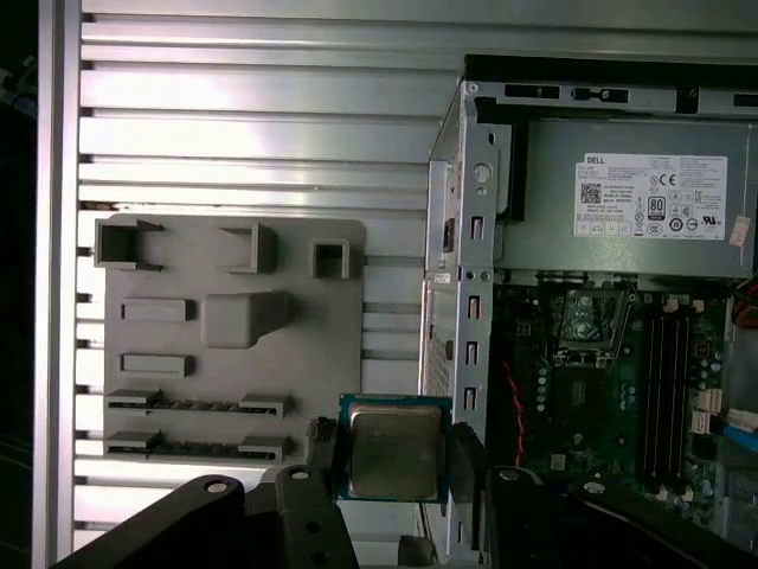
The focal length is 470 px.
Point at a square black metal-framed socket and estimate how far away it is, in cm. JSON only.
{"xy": [593, 317], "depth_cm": 37.7}
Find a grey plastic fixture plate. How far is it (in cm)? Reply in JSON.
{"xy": [179, 345], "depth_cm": 39.5}
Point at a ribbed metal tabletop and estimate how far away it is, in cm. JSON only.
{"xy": [237, 142], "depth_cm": 39.8}
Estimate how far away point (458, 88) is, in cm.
24.0
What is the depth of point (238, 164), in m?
0.399
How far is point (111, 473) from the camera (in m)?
0.407
